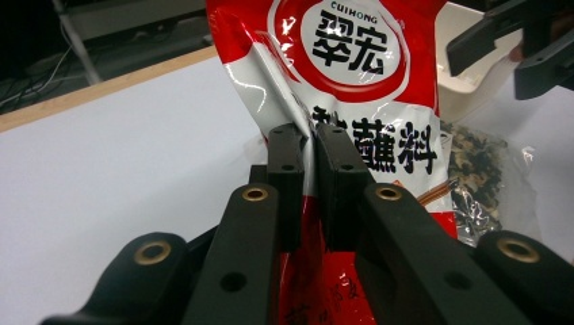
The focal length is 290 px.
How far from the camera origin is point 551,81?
16.7 cm

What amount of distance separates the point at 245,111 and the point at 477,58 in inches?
10.21

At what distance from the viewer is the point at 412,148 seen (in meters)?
0.154

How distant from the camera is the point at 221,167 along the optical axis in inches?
12.50

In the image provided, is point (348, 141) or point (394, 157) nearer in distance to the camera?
point (348, 141)

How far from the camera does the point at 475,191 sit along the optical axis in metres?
0.268

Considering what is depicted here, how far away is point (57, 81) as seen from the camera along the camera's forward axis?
1.633 m

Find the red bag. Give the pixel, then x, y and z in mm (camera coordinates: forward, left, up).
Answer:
(359, 61), at (149, -37, 51)

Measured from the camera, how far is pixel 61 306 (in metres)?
0.216

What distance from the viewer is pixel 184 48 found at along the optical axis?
6.366 feet

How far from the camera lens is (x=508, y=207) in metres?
0.267

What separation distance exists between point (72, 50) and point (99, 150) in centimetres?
176.2

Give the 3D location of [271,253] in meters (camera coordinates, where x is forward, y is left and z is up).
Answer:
(0.058, 0.003, -0.018)

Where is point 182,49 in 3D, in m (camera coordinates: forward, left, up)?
(1.930, 0.692, 0.748)

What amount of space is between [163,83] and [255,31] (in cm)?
35.1

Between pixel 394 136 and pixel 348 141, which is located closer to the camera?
pixel 348 141

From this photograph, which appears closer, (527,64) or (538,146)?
(527,64)

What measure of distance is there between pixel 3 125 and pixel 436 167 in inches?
20.16
